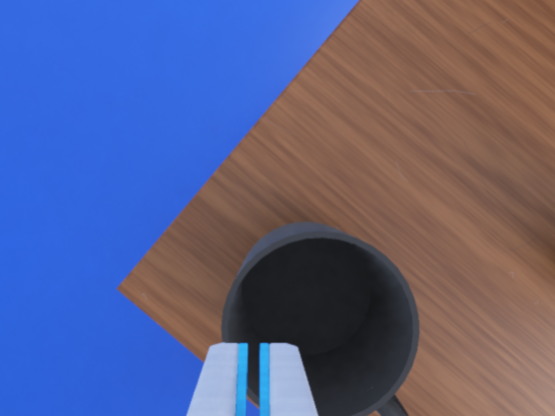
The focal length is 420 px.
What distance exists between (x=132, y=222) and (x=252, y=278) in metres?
0.851

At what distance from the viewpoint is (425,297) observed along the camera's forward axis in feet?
0.937

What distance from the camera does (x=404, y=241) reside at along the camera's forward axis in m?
0.285

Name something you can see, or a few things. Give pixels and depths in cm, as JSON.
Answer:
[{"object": "mug", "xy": [328, 319], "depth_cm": 28.1}]

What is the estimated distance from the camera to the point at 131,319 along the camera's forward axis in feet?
3.479

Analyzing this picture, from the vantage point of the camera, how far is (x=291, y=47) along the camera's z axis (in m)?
1.054

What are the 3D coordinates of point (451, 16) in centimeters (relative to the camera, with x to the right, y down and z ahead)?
(11.4, -12.5, 28.3)

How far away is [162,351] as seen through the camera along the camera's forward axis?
41.83 inches

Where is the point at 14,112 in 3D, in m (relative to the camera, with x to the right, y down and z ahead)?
(-0.658, -0.239, 1.050)

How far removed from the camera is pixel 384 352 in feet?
0.738

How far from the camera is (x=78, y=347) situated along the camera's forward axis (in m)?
1.060

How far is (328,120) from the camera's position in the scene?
28.3cm

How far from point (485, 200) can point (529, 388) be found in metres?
0.130

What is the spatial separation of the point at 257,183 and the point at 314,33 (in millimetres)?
880
